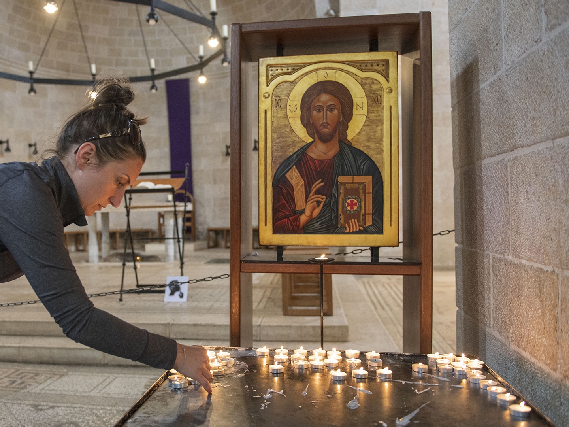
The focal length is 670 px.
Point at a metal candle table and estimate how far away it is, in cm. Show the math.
Pixel: (328, 399)
Opposite edges: (140, 399), (549, 423)
Apparent size = √((549 − 140)² + (423 − 399)²) = 410 px
Physical size ≈ 80.4 cm
Distance from the camera = focal length × physical size / apparent size = 670 × 80.4 / 410 = 131.4 cm
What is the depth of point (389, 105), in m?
1.781
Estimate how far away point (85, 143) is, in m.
1.366
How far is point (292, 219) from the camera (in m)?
1.823
